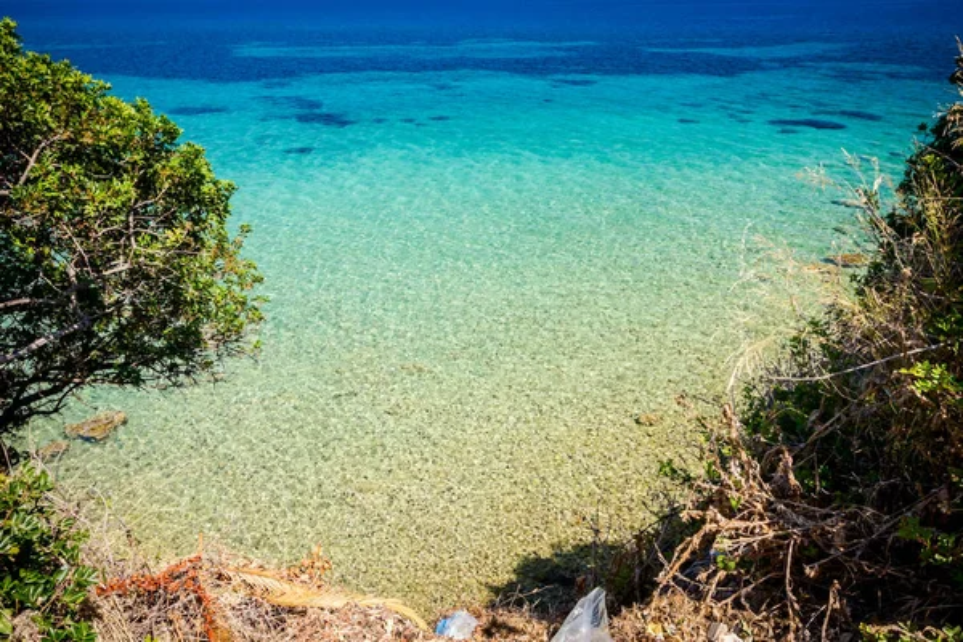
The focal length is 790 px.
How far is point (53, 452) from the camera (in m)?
7.414
